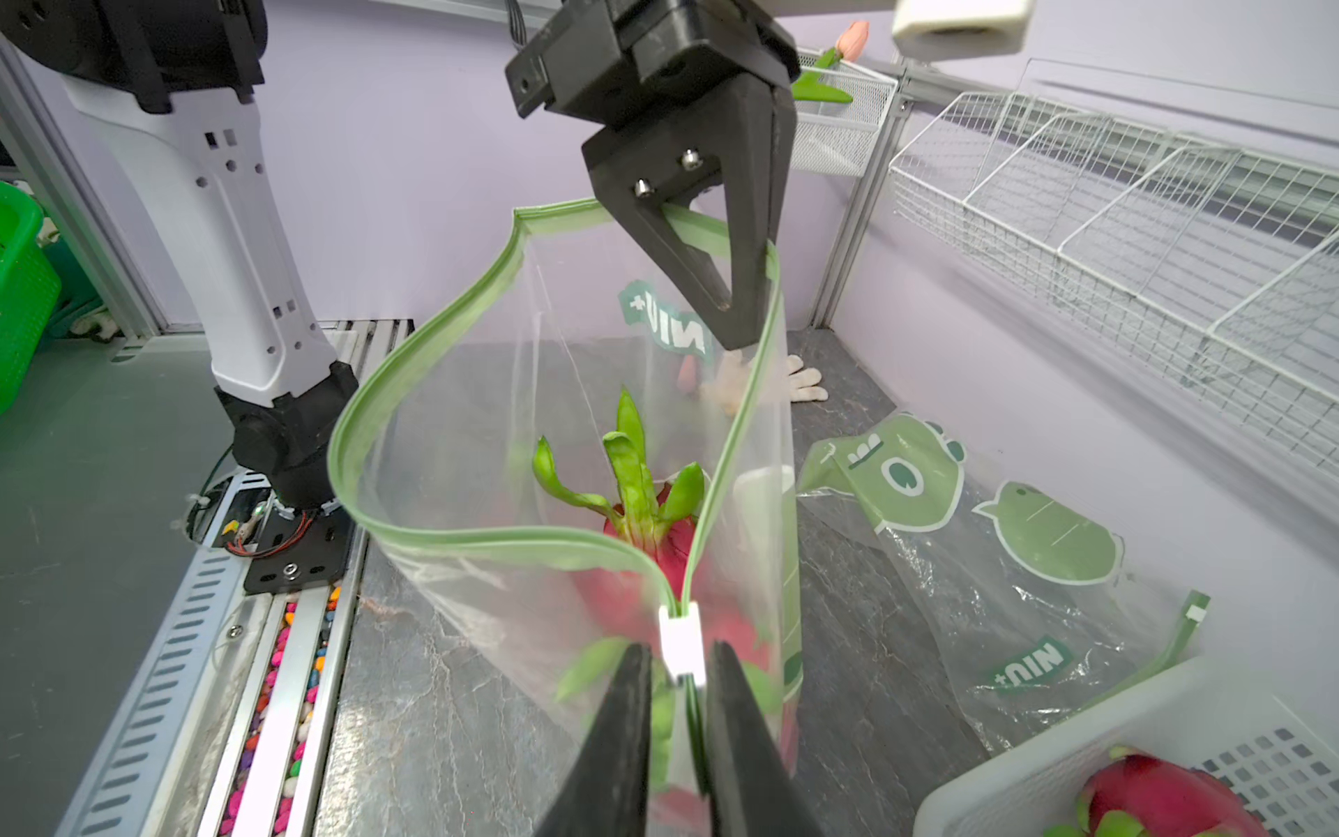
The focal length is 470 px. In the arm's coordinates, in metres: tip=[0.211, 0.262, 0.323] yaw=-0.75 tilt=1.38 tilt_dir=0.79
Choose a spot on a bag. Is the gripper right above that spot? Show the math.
Bag: pixel (1048, 626)
Going straight down, the gripper lands at: (675, 674)
Offset right in the image ≈ 0.338 m
Offset up in the image ≈ 0.159 m
Image right, in the arm's axes = (cos(yaw), sin(yaw)) = (cos(-0.75), sin(-0.75)) = (0.732, -0.682)
Image up, in the arm's axes = (-sin(yaw), cos(yaw)) = (0.682, 0.732)
Move = offset right × image right + offset up × image up = 0.338 × (0.732, -0.682) + 0.159 × (0.682, 0.732) = (0.356, -0.114) m
Target = tip + move = (0.211, 0.262) + (0.356, -0.114) = (0.567, 0.148) m
Length of the move = √(0.356² + (-0.114)²) = 0.374 m
Lined up (within 0.02 m)? 0.374 ≥ 0.02, so no
